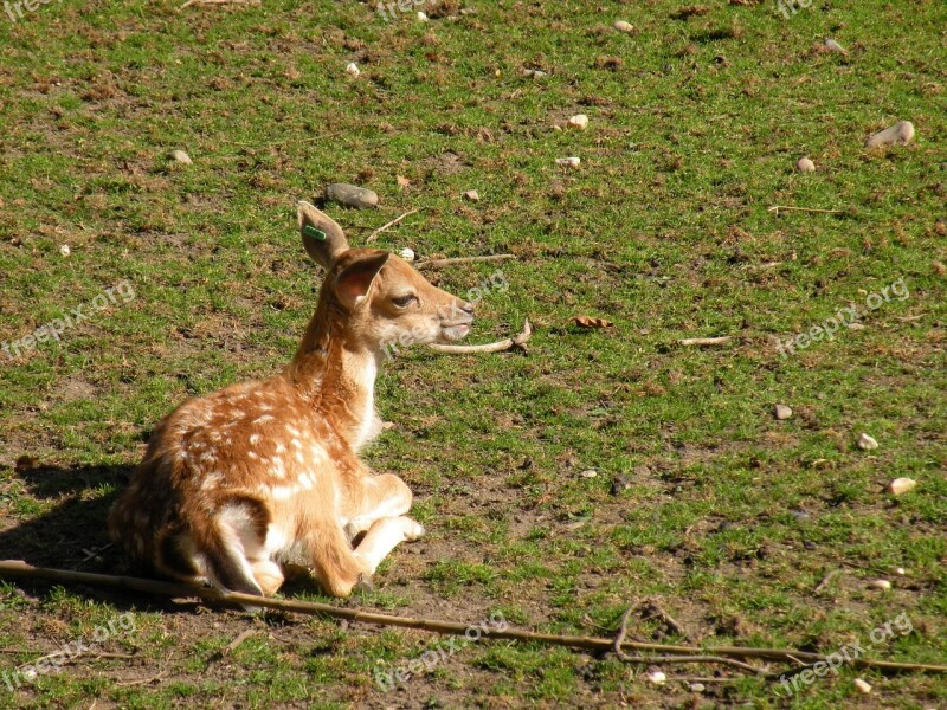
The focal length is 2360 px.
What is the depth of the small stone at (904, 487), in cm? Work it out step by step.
Endpoints: (889, 491), (915, 480)
Real span: about 17.0 cm
Apparent span = sqrt((915 - 889)^2 + (491 - 480)^2) = 28 px
Distance = focal length * real span / apparent span = 2360 * 17.0 / 28 = 1432.9 cm
